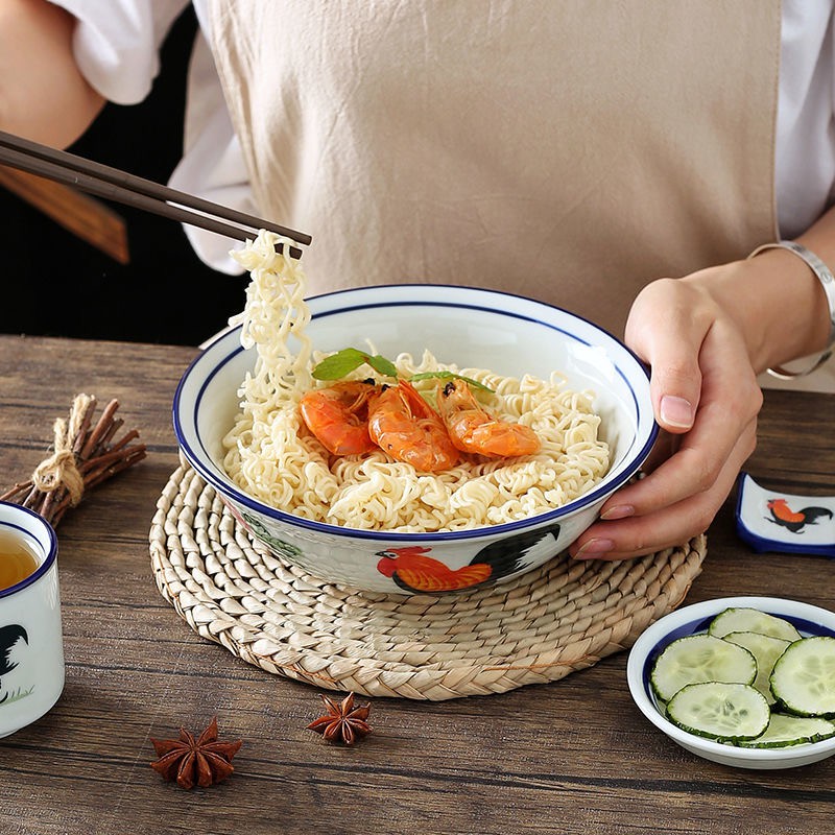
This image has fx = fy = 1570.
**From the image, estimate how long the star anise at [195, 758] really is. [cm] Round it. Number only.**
3

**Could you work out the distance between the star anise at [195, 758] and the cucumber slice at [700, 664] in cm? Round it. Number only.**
20

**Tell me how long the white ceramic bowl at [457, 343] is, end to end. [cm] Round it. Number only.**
22

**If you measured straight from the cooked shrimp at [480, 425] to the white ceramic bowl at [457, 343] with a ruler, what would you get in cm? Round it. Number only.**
10

